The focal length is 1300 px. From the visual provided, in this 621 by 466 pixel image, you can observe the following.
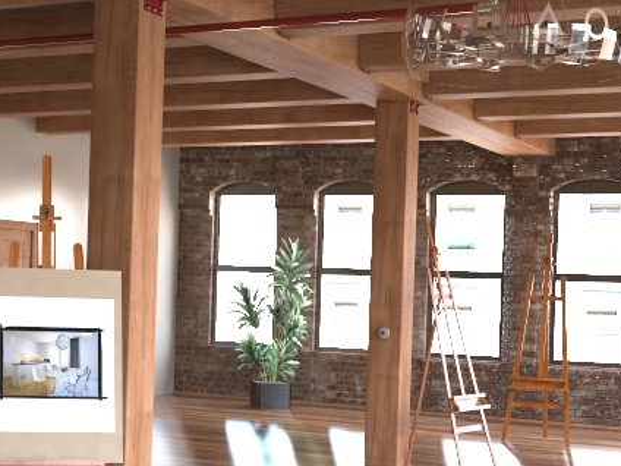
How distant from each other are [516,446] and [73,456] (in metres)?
7.70

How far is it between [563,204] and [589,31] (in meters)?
11.3

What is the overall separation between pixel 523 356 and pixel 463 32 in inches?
447

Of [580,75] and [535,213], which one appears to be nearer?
[580,75]

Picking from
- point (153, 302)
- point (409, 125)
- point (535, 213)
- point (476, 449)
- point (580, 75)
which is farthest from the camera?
point (535, 213)

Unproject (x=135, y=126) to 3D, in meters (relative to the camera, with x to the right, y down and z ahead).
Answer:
(-0.94, -0.57, 6.97)

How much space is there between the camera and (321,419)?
579 inches

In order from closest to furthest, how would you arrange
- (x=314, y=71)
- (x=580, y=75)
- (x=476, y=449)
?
1. (x=580, y=75)
2. (x=314, y=71)
3. (x=476, y=449)

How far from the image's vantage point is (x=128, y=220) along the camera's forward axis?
696 centimetres

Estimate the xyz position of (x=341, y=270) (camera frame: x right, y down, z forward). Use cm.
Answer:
(39, 48, 1657)

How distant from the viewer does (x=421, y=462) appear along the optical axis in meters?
11.5

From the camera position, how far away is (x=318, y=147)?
54.4ft

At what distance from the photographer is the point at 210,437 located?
12586mm

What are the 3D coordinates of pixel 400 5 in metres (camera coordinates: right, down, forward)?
(0.53, -1.36, 7.98)

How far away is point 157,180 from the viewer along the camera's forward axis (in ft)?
23.6

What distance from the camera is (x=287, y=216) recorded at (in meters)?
16.7

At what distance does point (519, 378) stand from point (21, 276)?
806 cm

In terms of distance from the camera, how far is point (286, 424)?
14079 millimetres

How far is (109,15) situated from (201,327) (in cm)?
1040

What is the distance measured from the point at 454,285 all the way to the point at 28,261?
5.19 meters

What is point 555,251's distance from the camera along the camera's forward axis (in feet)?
51.0

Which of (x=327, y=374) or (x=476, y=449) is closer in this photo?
(x=476, y=449)

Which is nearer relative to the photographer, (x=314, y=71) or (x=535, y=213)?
(x=314, y=71)
